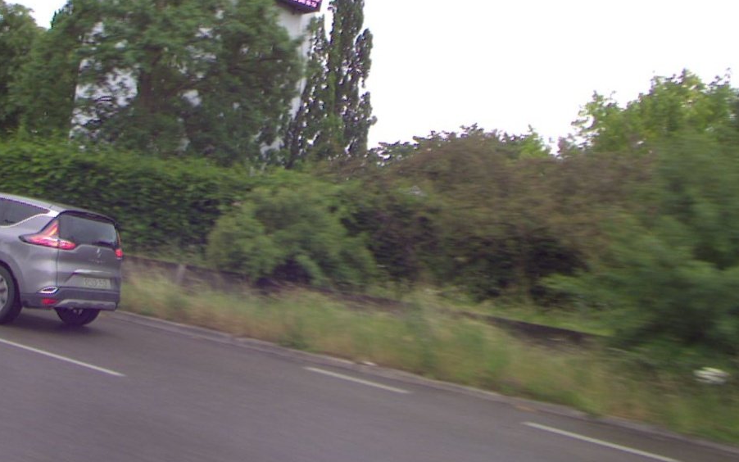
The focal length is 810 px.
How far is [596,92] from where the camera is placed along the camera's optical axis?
140ft

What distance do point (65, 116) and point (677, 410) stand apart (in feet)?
50.3

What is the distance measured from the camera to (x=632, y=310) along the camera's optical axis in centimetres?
1120

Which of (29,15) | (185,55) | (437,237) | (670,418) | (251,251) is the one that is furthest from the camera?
(29,15)

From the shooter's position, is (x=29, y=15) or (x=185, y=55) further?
(x=29, y=15)

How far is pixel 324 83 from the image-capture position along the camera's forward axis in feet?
156

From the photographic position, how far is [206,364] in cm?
969

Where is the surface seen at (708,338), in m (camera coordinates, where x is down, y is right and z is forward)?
(1.32, 4.25, 11.25)

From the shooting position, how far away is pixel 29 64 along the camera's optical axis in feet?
74.7

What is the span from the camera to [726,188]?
11.5m

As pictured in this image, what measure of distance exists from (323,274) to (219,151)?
234 inches

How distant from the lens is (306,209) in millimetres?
15032

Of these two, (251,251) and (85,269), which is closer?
(85,269)

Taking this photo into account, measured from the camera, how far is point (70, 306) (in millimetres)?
9407

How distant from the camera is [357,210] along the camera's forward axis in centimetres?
1802

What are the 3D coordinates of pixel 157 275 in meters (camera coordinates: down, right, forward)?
(0.78, -3.79, 14.06)

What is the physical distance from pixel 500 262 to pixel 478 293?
2.24m

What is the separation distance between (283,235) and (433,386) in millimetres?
5241

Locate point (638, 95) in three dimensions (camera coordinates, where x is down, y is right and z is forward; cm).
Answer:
(-625, 1256, 4114)

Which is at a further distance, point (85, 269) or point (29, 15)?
point (29, 15)

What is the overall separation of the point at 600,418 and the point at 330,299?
5.53 m

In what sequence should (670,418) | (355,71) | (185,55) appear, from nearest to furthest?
1. (670,418)
2. (185,55)
3. (355,71)

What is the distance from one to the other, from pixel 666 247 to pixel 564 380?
2.11 m
